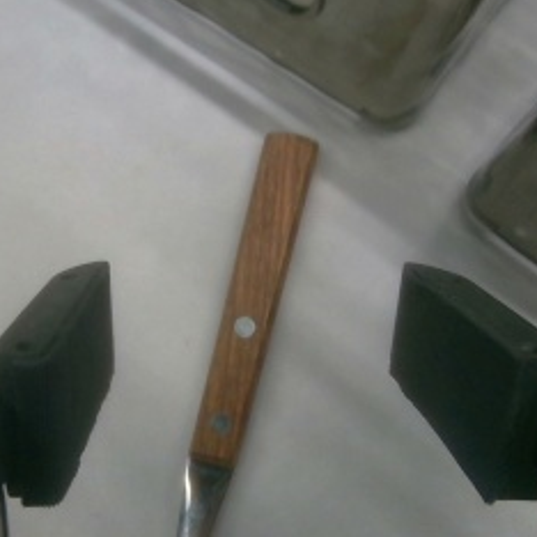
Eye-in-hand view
How long is the wooden handle in reality? Use a full sentence.

The longest side of the wooden handle is approximately 97 mm.

Give your best guess for how wide the wooden handle is. Use a full sentence.

In reality, the wooden handle is 14 mm wide.

